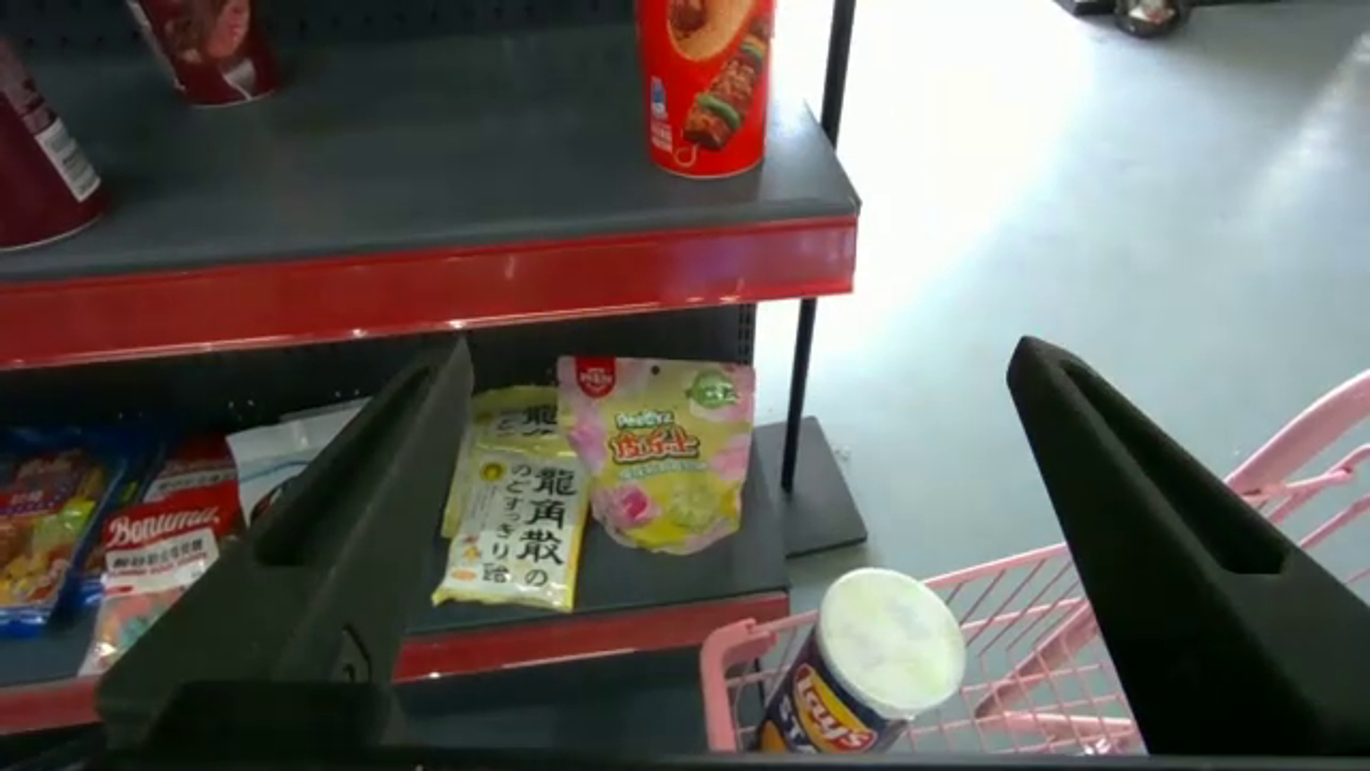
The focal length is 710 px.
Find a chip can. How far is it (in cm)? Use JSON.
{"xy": [701, 35], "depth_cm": 31.9}
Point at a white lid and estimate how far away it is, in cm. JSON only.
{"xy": [891, 643], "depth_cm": 32.1}
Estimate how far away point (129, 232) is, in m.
0.349
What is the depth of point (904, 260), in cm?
194.1
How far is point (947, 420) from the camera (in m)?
1.559
